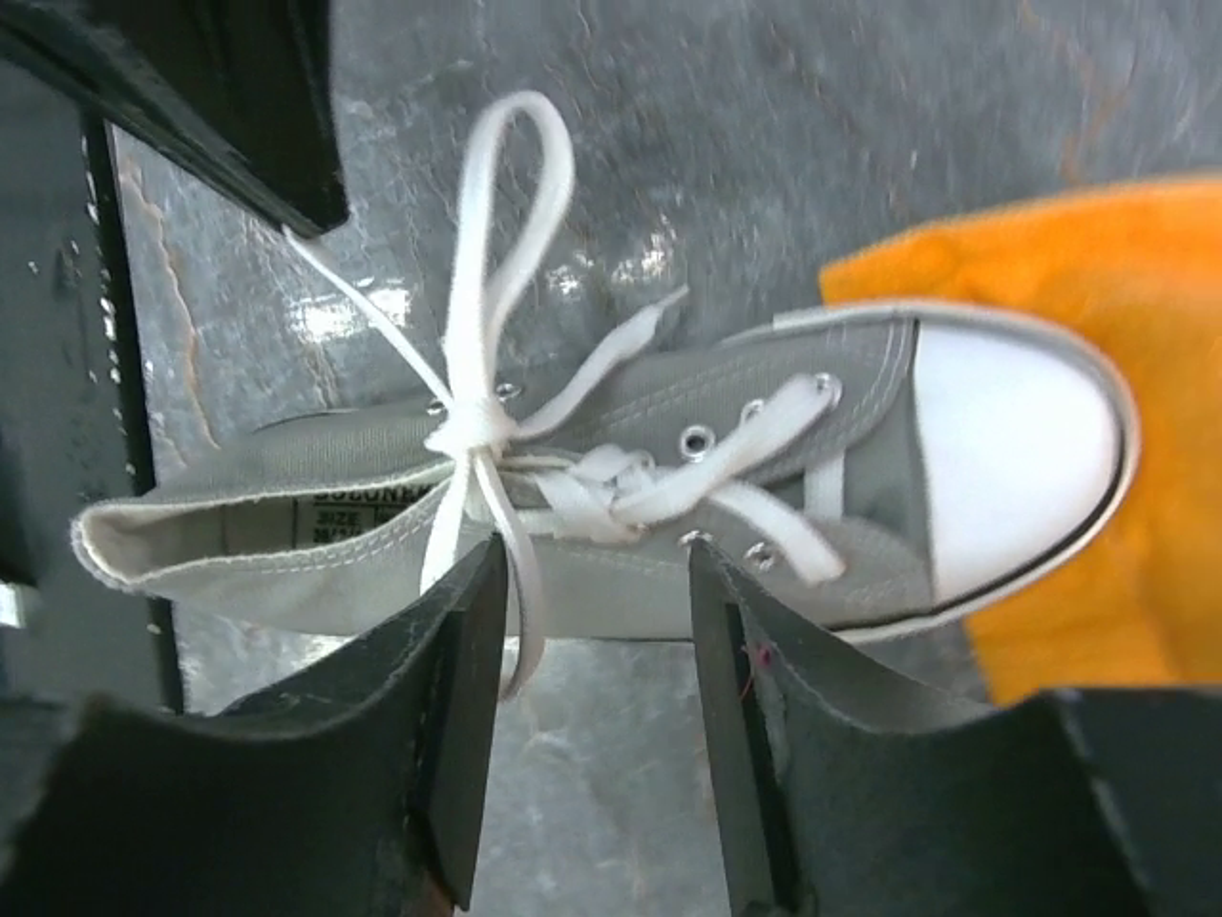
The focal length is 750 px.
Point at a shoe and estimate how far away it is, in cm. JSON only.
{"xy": [898, 459], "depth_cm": 17.9}
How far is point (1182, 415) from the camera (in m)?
0.170
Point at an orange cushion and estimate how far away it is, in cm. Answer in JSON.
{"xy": [1117, 262], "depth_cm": 19.5}
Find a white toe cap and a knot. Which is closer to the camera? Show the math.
White toe cap: pixel (1020, 438), depth ≈ 17.7 cm
Knot: pixel (478, 425), depth ≈ 14.9 cm
Depths: 14.9 < 17.7
Answer: knot
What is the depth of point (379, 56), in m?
0.236
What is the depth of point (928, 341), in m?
0.182
